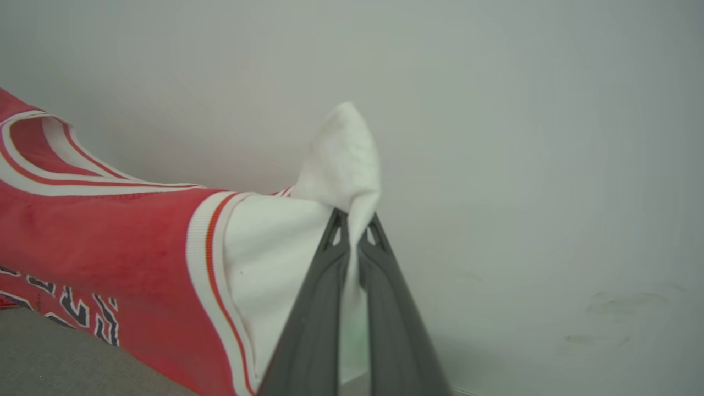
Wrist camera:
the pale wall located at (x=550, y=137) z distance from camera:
9.4 inches.
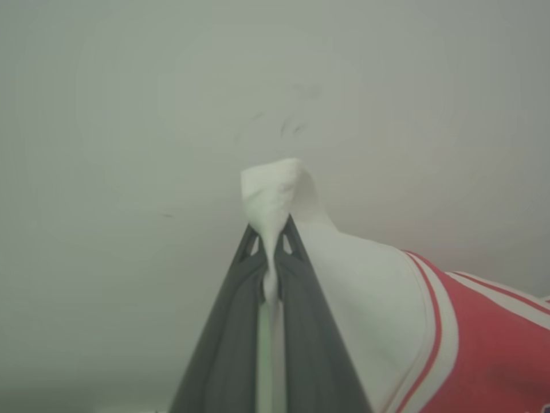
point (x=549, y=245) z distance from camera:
12.4 inches.
